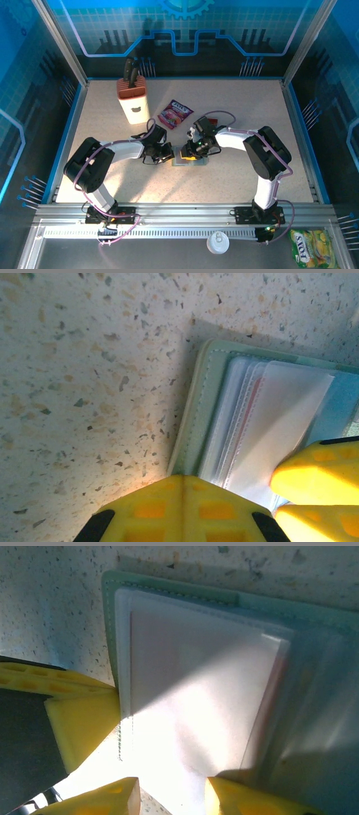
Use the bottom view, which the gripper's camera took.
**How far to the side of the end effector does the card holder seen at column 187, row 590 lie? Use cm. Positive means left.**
-0.5

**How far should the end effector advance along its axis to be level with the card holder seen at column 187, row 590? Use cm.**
2.1

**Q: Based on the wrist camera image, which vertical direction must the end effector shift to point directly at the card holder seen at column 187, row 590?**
up

